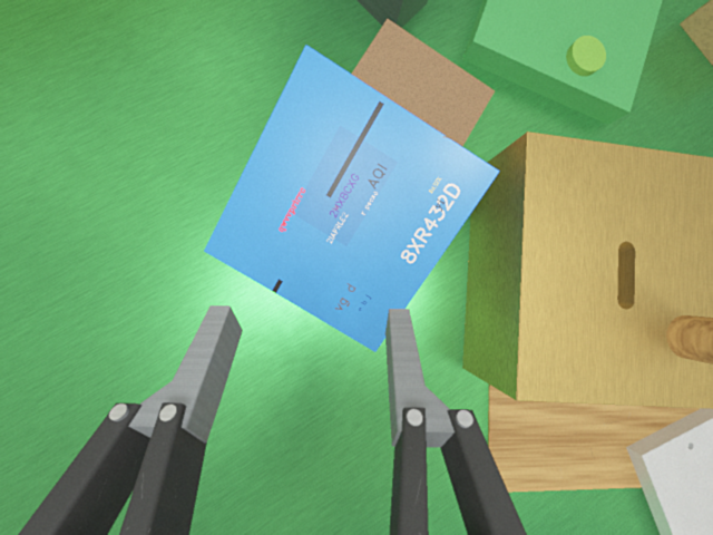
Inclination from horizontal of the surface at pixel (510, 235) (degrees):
90 deg
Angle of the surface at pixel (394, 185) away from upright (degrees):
73 deg
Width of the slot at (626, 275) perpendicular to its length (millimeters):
12 mm
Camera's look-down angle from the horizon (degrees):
83 deg
